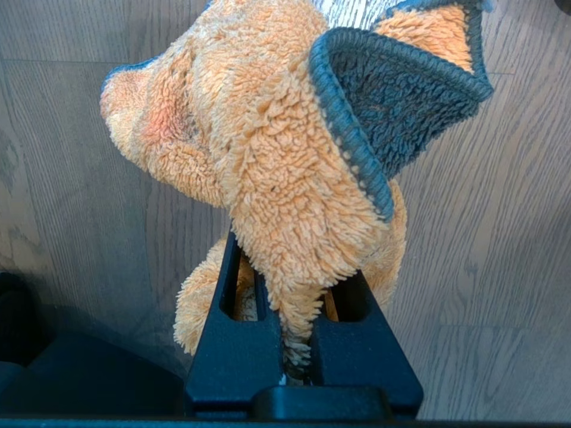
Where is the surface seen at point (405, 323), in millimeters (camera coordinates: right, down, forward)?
(147, 137, 487)

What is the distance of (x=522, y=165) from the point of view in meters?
0.406

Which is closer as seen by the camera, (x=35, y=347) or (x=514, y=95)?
(x=514, y=95)

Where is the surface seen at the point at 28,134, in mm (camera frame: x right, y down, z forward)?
(-276, -86, 382)

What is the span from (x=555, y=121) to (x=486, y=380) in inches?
13.39

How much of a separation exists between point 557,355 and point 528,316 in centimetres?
8.0

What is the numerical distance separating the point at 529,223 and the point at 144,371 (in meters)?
0.494

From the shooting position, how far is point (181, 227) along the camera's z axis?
43.5cm

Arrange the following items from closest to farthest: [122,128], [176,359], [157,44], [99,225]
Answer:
[122,128] < [157,44] < [99,225] < [176,359]

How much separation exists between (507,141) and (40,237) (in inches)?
20.69

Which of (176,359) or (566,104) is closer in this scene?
(566,104)

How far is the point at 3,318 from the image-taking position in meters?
0.406

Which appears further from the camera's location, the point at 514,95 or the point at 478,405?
the point at 478,405

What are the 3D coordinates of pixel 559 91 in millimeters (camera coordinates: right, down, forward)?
(255, -114, 379)

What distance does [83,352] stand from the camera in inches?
18.02

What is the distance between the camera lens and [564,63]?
1.211ft

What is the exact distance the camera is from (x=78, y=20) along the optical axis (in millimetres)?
340

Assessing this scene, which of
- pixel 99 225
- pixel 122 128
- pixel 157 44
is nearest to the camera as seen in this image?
pixel 122 128

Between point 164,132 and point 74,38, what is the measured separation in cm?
30.1

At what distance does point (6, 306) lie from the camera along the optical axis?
1.354ft

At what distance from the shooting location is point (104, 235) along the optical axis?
436mm

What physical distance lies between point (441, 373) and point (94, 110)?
531mm

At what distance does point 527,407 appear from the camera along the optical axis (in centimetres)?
55.0
